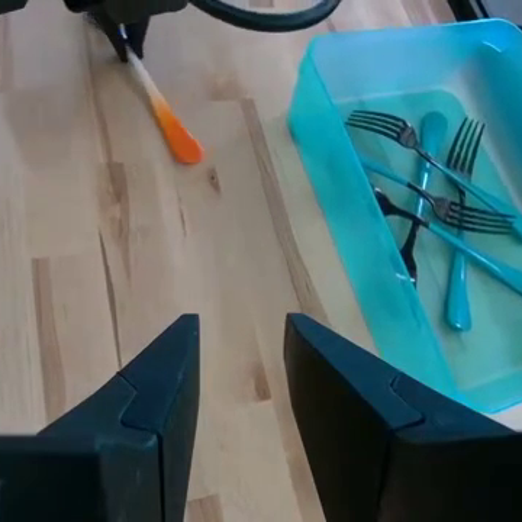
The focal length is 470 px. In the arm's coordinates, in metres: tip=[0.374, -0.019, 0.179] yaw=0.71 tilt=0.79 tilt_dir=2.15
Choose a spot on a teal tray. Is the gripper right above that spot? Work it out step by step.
Teal tray: at (460, 70)
Spot straight below the gripper: (182, 418)
Offset right in the picture ≈ 0.226 m
Offset up in the picture ≈ 0.279 m
Picture right, in the arm's axes = (cos(yaw), sin(yaw)) = (cos(0.71), sin(0.71)) = (0.758, 0.652)
Picture up, in the arm's axes = (-sin(yaw), cos(yaw)) = (-0.652, 0.758)
Move = offset right · picture right + offset up · picture up = 0.226 · (0.758, 0.652) + 0.279 · (-0.652, 0.758) = (-0.011, 0.359) m
Target = tip + move = (0.374, -0.019) + (-0.011, 0.359) = (0.363, 0.340) m
Distance to move = √((-0.011)² + 0.359²) = 0.359 m
Lined up (within 0.02 m)? 0.359 ≥ 0.02, so no
